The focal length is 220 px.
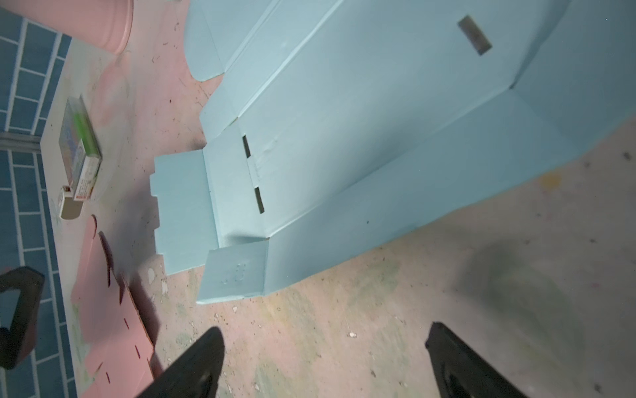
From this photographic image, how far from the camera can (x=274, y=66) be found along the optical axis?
0.168 m

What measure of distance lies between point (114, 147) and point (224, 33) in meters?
0.270

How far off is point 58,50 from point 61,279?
47.4 cm

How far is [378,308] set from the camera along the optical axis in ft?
0.438

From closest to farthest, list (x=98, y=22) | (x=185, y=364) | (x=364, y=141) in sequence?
(x=185, y=364)
(x=364, y=141)
(x=98, y=22)

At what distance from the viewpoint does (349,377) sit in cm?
14.5

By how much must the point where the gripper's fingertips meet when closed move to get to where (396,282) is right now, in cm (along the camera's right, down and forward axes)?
(4.2, -1.1, 3.4)

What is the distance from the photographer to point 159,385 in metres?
0.064

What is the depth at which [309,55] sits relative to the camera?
15.2cm

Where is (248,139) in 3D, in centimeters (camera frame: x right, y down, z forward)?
(-6.2, -5.3, 18.5)

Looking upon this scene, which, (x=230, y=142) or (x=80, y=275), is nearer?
(x=230, y=142)

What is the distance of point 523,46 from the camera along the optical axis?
9.7cm

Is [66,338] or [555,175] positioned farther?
[66,338]

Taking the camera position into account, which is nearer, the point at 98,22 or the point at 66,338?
the point at 98,22

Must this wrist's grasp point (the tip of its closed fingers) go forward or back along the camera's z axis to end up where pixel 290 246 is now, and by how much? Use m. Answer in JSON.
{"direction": "forward", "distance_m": 0.044}

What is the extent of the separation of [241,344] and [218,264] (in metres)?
0.092

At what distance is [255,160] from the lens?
7.12 inches

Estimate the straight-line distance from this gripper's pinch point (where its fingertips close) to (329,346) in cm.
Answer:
6.9

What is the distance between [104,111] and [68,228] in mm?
304

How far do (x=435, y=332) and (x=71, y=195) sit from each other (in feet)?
1.868

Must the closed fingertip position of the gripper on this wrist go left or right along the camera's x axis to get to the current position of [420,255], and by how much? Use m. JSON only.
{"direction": "right", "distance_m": 0.053}

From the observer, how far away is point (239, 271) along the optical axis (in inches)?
5.67

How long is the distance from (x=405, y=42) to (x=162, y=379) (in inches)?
6.66

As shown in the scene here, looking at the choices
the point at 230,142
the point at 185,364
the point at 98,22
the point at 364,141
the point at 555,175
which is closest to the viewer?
the point at 185,364

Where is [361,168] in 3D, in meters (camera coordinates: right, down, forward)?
(0.023, -0.022, 0.136)

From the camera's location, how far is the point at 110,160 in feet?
1.127

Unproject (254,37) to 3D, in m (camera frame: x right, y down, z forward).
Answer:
(-0.054, -0.126, 0.178)
